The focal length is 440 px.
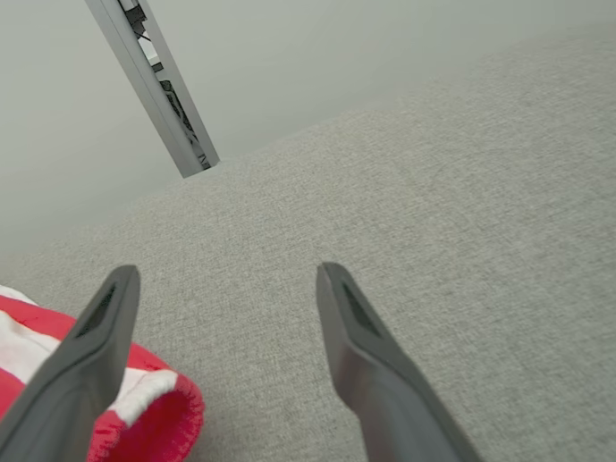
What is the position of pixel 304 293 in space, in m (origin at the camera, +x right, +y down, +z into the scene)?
(-0.002, 0.029, 0.215)

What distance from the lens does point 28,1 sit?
0.466 meters

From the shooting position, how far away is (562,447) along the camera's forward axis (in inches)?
5.72

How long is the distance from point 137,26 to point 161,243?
37.2cm

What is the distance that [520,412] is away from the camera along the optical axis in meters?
0.155

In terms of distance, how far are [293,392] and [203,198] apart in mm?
188

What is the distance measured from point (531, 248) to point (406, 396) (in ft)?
0.479

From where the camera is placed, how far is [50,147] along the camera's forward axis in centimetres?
56.8

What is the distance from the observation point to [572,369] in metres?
0.162

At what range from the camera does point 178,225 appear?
304mm

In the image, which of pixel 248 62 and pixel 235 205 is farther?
pixel 248 62

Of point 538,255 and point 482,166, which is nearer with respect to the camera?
point 538,255

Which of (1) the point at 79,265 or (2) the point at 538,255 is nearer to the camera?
(2) the point at 538,255

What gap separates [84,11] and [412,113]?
42.0 cm

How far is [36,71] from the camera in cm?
51.1

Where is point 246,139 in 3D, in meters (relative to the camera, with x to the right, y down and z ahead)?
(-0.088, -0.130, 0.626)

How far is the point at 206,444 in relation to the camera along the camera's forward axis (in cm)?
16.7

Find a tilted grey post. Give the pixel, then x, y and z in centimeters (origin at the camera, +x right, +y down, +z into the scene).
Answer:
(122, 33), at (-23.1, -25.1, 51.6)
